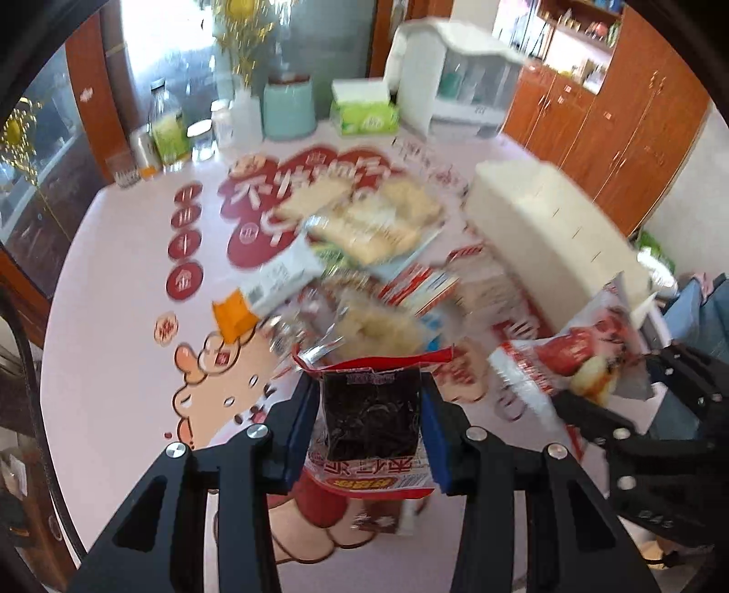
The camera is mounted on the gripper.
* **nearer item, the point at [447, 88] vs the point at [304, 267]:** point at [304, 267]
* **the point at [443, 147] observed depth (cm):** 52.9
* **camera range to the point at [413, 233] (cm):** 31.1
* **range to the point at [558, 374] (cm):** 11.7
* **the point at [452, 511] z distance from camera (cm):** 20.0
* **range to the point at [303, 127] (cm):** 47.9
